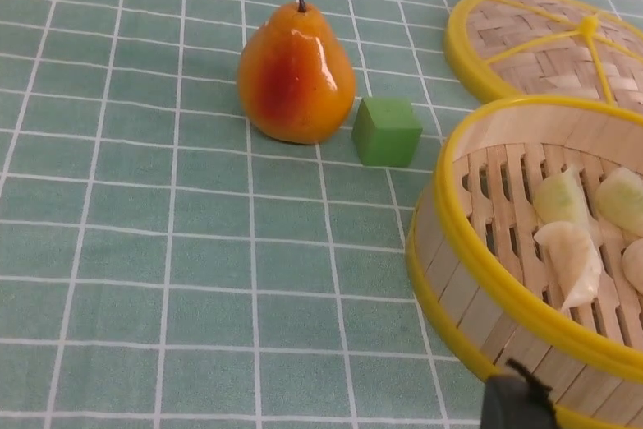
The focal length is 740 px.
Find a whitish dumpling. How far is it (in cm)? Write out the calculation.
Position in the image: (566, 241)
Edge pixels: (557, 221), (587, 303)
Size in pixels = sqrt((587 - 557)^2 + (303 - 221)^2) = 87 px
Actual size: about 5.2 cm
Depth = focal length * actual size / size in pixels = 740 * 5.2 / 87 = 44.2 cm
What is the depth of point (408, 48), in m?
0.632
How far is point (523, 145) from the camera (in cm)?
51.4
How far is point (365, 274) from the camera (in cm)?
44.0
